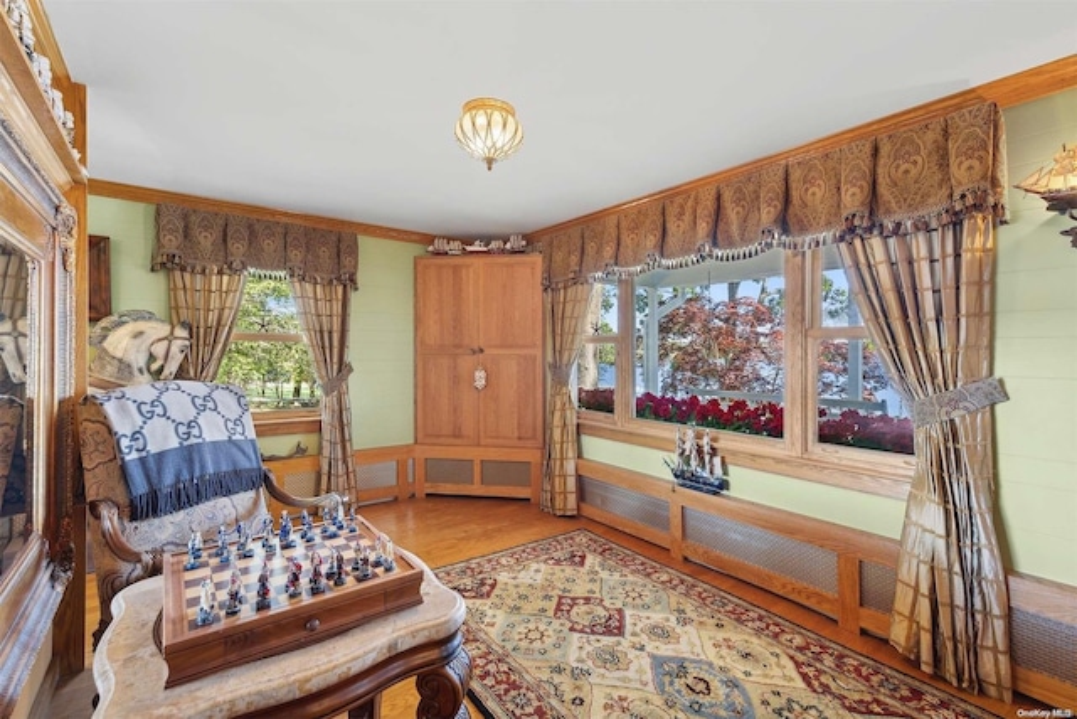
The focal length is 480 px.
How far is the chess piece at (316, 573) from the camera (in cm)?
131.7
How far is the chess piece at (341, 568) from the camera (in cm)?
135.9
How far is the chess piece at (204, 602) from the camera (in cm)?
116.9
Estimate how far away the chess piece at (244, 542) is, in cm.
154.2
